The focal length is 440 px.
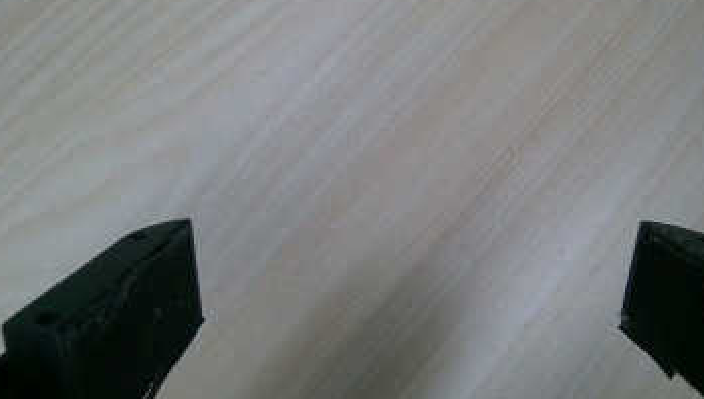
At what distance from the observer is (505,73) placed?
0.570ft

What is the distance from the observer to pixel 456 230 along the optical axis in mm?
156

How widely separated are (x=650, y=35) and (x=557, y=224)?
0.316ft

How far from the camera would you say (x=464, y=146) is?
0.165 metres

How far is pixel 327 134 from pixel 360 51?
0.122 ft

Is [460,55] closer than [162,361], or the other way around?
[162,361]

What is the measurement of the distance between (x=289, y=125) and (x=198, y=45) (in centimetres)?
4.9

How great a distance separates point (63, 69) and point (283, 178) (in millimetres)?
93

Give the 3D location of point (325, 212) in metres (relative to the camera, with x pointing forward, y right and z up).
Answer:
(0.157, -0.009, -0.005)

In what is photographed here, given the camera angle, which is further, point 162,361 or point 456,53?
point 456,53

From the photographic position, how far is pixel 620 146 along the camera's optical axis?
0.548ft

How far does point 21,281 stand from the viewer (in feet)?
0.487

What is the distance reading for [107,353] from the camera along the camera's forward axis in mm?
66

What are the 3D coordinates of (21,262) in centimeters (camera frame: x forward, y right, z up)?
(15.0, -11.1, -2.1)

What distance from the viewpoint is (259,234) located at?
15.5 cm

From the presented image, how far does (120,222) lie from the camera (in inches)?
6.08

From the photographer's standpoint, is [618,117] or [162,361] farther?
[618,117]

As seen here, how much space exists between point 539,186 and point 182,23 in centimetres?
15.1

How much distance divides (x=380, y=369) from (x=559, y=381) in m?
0.062

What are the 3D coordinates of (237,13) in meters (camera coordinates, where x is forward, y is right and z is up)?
(0.177, -0.045, 0.074)

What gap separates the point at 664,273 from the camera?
0.248 ft
